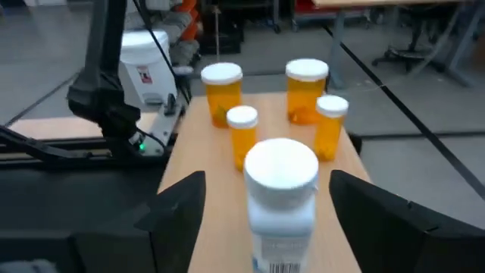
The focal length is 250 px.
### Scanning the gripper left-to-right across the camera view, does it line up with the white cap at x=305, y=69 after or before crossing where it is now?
after

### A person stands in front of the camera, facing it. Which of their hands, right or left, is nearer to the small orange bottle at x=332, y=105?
left

